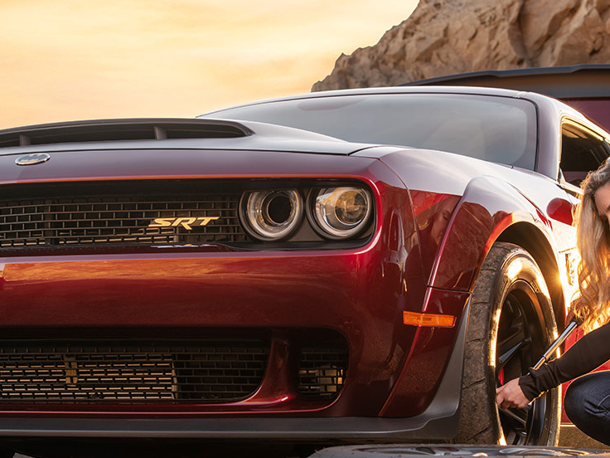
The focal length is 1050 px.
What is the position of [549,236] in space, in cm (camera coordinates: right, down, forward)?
(88, 3, 375)

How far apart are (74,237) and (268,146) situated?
633 millimetres

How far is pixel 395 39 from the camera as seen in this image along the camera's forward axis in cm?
2976

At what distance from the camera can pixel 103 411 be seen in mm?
3056

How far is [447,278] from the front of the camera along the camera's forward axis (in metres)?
3.02

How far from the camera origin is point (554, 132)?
4.40 meters

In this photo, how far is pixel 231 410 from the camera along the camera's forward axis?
2961mm

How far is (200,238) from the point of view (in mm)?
3029

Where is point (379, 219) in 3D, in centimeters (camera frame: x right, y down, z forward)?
(21, -3, 291)

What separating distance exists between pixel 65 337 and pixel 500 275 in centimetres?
132

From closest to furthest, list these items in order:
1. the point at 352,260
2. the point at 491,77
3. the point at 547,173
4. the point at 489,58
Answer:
the point at 352,260
the point at 547,173
the point at 491,77
the point at 489,58

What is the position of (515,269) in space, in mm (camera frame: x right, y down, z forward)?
(673, 128, 3341)

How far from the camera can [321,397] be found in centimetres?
297

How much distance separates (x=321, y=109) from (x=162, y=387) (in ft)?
6.25

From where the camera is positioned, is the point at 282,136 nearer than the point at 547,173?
Yes

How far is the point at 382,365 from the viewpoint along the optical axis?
290 centimetres

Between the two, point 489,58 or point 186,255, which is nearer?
point 186,255

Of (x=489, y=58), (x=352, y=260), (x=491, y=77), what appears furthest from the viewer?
(x=489, y=58)

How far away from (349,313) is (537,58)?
25162 millimetres

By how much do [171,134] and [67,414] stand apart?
925mm

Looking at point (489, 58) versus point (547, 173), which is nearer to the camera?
point (547, 173)

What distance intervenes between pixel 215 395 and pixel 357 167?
0.77 m

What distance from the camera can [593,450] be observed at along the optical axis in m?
2.91
